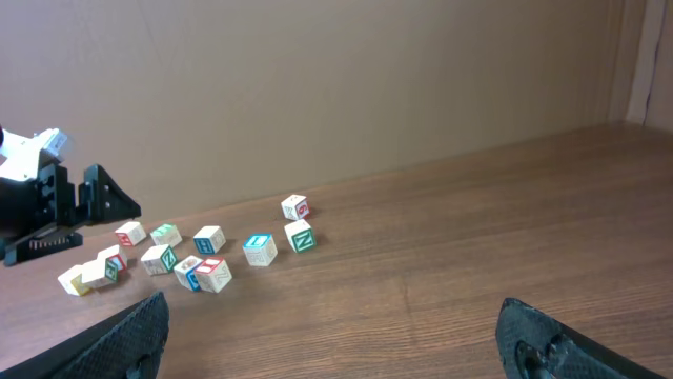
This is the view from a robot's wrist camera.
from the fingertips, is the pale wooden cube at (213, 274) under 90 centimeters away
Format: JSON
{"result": true}
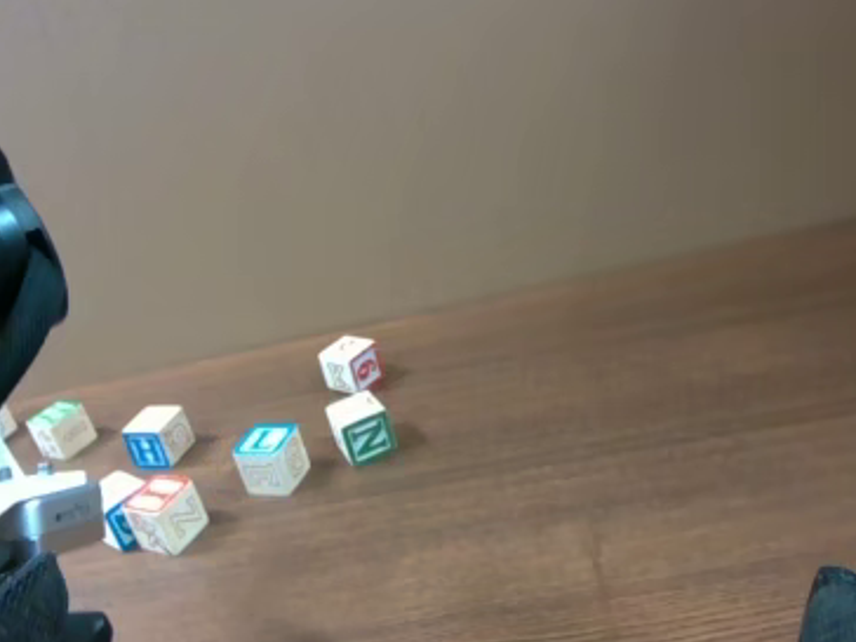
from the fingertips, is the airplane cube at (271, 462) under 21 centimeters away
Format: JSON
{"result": false}
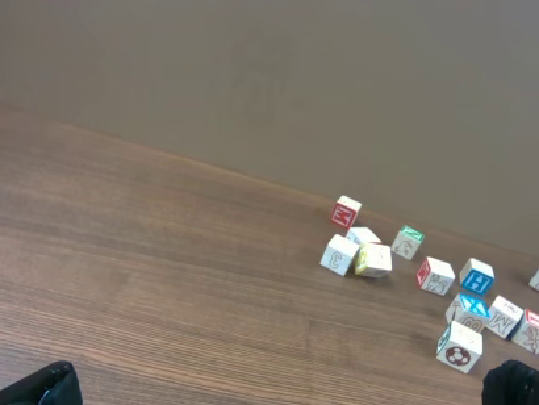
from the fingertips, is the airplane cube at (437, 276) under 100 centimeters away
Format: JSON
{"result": true}
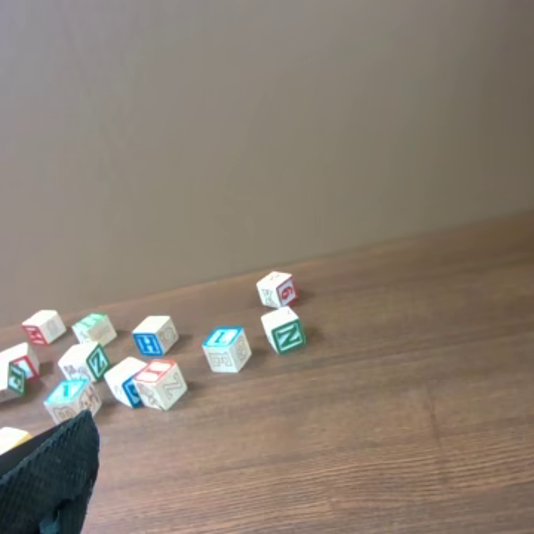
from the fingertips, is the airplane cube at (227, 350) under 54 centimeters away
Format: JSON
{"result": true}
